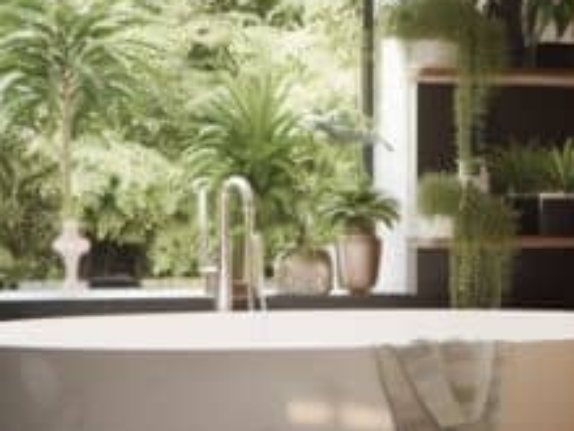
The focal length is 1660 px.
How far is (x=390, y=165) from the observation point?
5.46 metres

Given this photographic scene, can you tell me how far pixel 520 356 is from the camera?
416 cm

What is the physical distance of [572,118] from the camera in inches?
214

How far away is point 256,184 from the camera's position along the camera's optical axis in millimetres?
5365

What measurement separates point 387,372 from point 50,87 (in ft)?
7.31

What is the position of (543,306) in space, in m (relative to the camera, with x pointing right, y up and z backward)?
(0.83, -0.29, -5.36)

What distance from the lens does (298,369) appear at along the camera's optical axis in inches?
156

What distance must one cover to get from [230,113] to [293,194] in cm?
34

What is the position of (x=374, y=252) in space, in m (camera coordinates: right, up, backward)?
(0.27, -0.11, -5.20)

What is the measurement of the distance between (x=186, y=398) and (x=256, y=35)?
4165 mm

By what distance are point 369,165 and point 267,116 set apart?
445mm

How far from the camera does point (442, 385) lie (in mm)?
4047

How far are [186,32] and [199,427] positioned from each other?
4.11 meters

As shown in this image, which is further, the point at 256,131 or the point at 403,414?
the point at 256,131

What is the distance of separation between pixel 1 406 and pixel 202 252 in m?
1.08

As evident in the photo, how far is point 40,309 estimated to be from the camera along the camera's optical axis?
4.90 metres

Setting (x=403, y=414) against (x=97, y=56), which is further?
(x=97, y=56)

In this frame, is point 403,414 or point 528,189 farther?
point 528,189

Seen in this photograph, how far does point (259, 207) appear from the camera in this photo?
5313mm

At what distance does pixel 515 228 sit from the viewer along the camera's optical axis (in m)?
5.03

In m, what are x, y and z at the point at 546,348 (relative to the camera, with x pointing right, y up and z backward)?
(0.66, -0.34, -4.19)

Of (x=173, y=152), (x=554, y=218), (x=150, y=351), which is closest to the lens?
(x=150, y=351)

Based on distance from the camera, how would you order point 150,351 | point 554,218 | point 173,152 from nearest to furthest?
point 150,351, point 554,218, point 173,152
